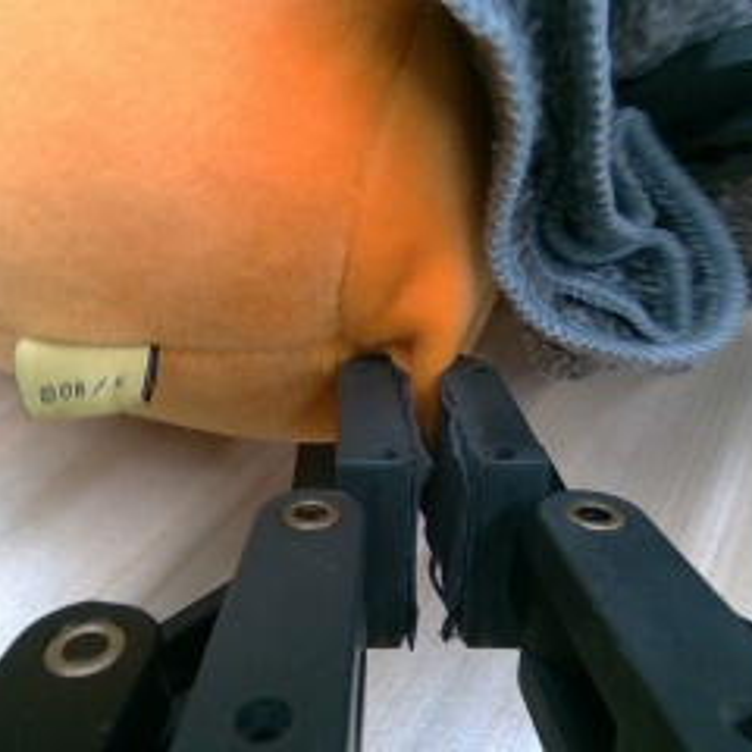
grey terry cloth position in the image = (612, 202)
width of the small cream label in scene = 11 millimetres.
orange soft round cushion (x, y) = (79, 173)
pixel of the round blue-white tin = Not found.
